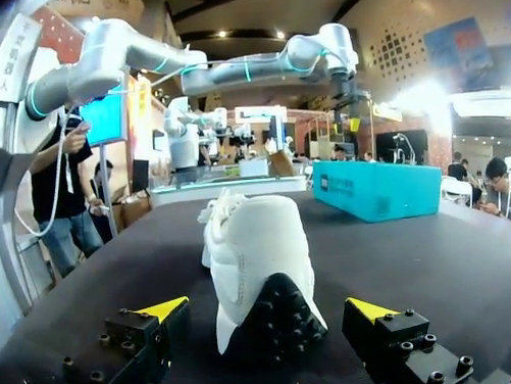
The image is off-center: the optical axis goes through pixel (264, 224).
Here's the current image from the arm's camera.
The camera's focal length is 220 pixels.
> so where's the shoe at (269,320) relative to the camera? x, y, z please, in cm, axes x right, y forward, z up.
0.1, 12.4, -6.0
